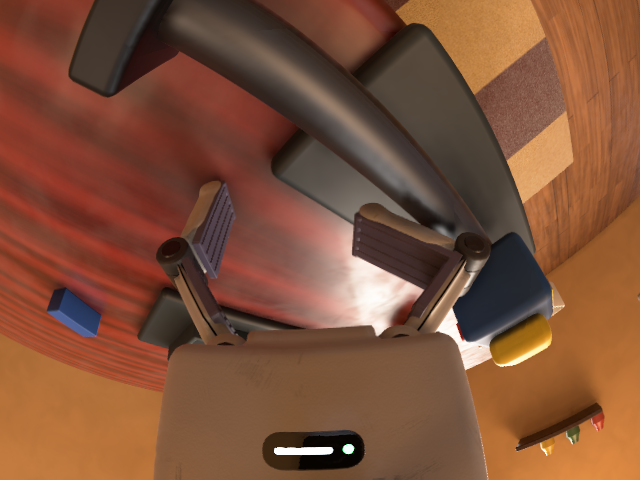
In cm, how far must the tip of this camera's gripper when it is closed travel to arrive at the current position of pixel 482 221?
12.6

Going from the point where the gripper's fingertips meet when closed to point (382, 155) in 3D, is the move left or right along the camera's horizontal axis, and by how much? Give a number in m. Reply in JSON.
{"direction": "right", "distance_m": 0.023}

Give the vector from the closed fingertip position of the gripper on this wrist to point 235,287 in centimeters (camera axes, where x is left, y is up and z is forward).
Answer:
(6.4, -6.0, 7.6)

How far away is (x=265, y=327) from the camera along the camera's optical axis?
24.8 centimetres

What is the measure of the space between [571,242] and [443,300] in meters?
2.983

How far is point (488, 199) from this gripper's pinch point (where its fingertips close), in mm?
117

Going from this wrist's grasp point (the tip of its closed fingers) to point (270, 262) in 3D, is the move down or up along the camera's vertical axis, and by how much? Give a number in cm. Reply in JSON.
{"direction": "down", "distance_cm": 3.7}

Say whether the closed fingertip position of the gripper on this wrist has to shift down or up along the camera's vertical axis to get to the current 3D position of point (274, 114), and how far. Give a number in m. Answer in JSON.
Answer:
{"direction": "up", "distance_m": 0.036}

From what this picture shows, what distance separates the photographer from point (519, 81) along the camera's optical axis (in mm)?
746

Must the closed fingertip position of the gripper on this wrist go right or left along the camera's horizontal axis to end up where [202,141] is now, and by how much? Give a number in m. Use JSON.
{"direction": "left", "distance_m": 0.051}

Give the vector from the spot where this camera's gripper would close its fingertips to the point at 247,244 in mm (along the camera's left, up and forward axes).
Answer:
(43, -24, 40)

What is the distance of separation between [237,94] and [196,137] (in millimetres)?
29

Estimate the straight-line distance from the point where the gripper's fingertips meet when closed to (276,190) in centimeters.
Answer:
2.2

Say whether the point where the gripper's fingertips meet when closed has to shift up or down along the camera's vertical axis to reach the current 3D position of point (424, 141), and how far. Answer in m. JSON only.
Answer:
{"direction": "up", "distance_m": 0.026}

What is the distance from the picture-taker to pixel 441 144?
119 millimetres

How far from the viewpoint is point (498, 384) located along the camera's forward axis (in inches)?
86.24

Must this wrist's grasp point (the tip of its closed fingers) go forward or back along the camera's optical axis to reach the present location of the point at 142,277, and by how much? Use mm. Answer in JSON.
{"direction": "forward", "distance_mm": 52}

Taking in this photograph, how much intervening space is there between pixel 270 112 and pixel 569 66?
1473 millimetres

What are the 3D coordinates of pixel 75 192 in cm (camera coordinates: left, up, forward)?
(15.2, 2.9, 11.8)

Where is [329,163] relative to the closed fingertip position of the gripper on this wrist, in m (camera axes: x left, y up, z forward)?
(-0.010, 0.014, -0.012)
